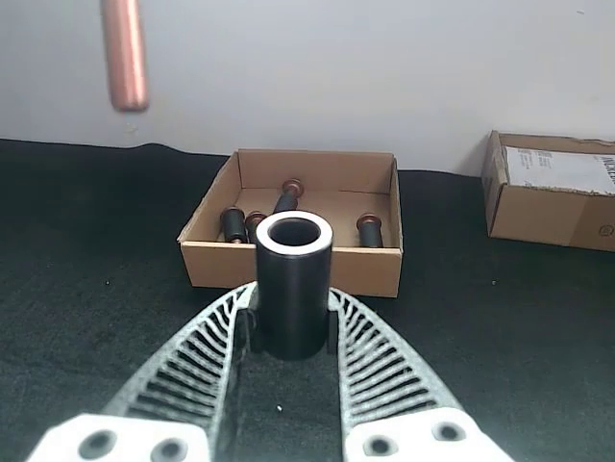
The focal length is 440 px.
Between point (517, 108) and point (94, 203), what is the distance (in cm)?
42.1

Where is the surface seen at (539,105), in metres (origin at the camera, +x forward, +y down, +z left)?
(0.403, -0.109, -0.217)

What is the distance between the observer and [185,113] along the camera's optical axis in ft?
1.612

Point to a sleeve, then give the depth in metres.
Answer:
(293, 260), 0.099 metres

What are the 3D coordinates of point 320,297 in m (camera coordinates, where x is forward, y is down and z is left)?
(0.108, 0.018, -0.004)

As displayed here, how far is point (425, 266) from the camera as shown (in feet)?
1.150

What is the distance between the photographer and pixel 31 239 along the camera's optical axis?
394mm

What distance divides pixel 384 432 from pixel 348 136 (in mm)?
413

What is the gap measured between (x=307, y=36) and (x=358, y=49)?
0.169 ft

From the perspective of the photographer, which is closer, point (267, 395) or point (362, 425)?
point (362, 425)

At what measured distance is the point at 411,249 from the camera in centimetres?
36.7

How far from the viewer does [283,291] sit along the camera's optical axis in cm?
10.4

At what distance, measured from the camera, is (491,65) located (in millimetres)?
397

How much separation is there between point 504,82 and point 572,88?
5.7cm

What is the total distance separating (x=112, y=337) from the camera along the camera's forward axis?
29.5 centimetres

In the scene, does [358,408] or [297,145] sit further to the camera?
[297,145]

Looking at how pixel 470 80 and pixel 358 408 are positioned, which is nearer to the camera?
pixel 358 408

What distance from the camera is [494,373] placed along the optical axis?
270 mm
